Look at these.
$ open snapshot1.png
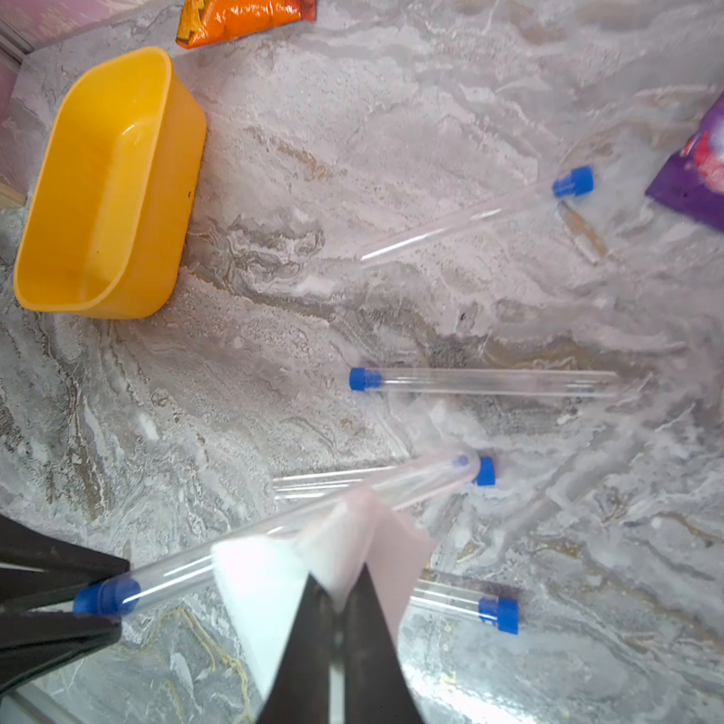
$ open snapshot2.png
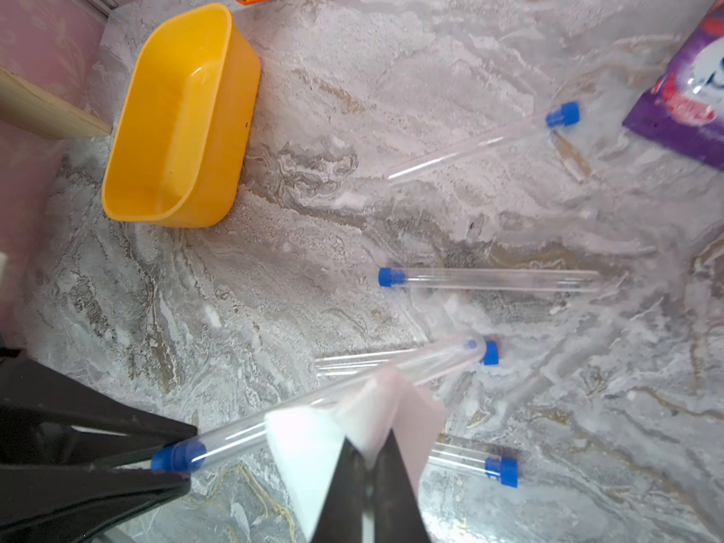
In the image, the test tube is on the right.
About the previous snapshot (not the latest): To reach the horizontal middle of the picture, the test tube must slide left.
